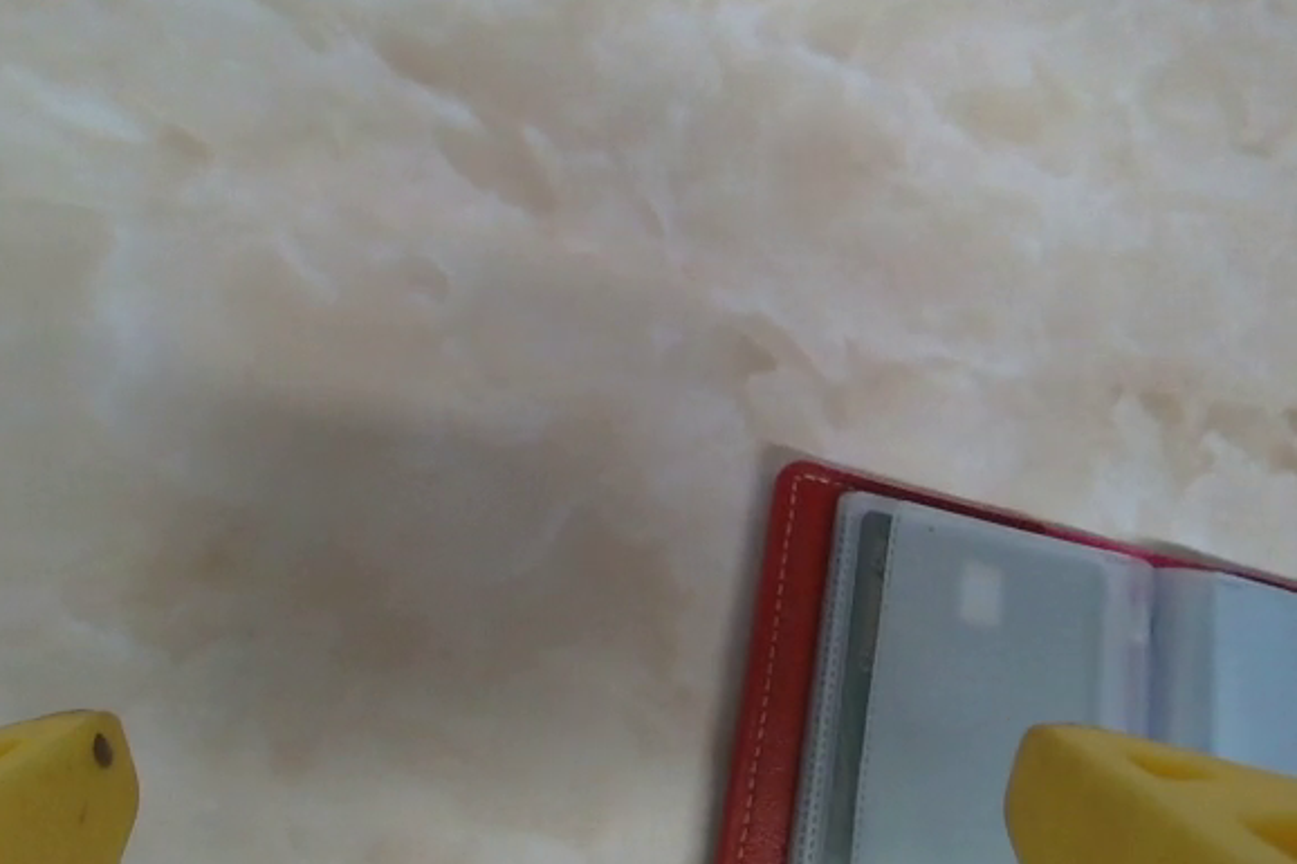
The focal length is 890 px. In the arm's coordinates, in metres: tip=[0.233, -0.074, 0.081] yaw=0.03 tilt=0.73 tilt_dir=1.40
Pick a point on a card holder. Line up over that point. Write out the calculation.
Card holder: pixel (939, 748)
Where the gripper would land: (501, 725)
Error right in the image ≈ 0.082 m
Error up in the image ≈ -0.003 m
Image right, in the arm's axes = (cos(yaw), sin(yaw)) = (cos(0.03), sin(0.03)) = (1.000, 0.030)
Image up, in the arm's axes = (-sin(yaw), cos(yaw)) = (-0.030, 1.000)
Move = error right × image right + error up × image up = 0.082 × (1.000, 0.030) + (-0.003) × (-0.030, 1.000) = (0.082, -0.001) m
Goal = tip + move = (0.233, -0.074) + (0.082, -0.001) = (0.315, -0.075) m
Distance to move = √(0.082² + (-0.001)²) = 0.082 m
Lined up already (within 0.02 m)? 0.082 ≥ 0.02, so no
